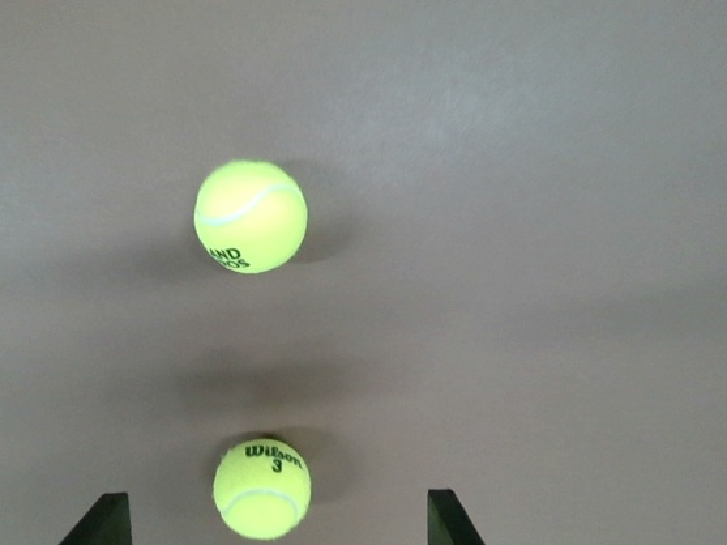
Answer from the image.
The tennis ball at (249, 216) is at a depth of 11 in.
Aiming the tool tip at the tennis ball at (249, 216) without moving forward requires 1 in left and 4 in up.
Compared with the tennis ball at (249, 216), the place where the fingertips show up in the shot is lower.
